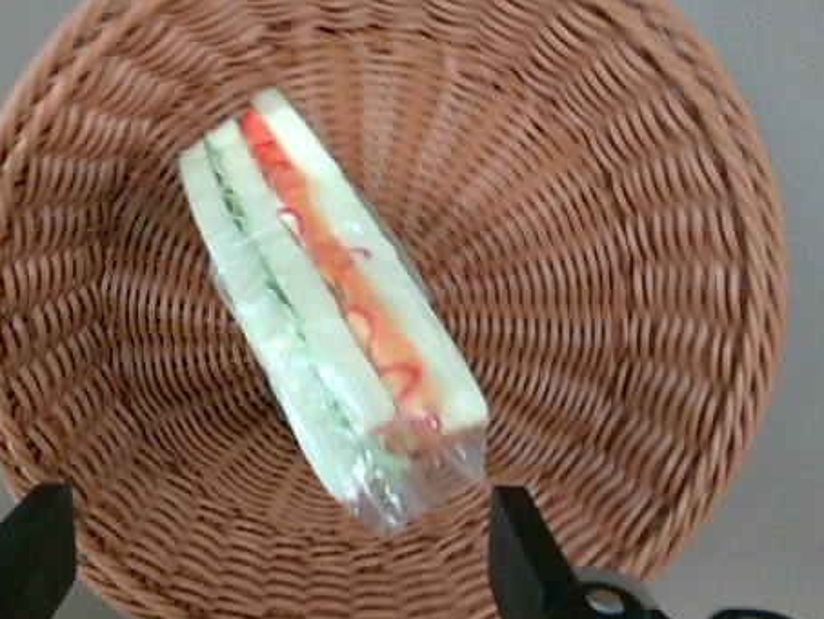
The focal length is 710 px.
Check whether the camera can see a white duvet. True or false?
false
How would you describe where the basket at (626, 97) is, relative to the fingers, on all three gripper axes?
right: 114 millimeters, up: 98 millimeters, forward: 102 millimeters
